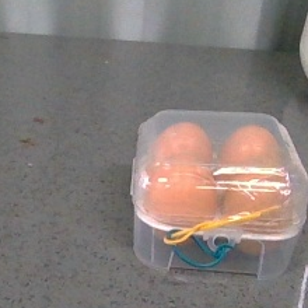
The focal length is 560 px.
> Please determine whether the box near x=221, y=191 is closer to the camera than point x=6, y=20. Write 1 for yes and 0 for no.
1
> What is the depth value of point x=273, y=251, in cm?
About 32 cm
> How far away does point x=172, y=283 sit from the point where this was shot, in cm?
About 32 cm
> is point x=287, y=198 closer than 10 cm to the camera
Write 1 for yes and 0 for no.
0
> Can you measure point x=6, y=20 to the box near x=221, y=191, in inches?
About 22 in
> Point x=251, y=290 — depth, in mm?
About 319 mm
